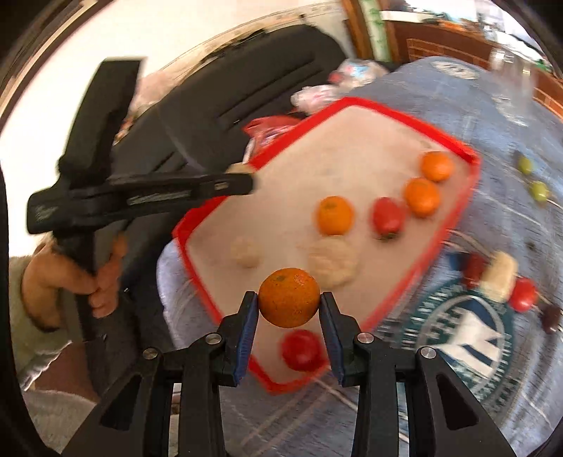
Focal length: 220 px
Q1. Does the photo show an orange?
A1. Yes.

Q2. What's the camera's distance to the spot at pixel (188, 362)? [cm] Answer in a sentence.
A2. The spot at pixel (188, 362) has a depth from the camera of 6.2 centimetres.

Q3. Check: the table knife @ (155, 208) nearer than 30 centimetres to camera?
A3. I'd need a view that shows the table knife, and this one doesn't.

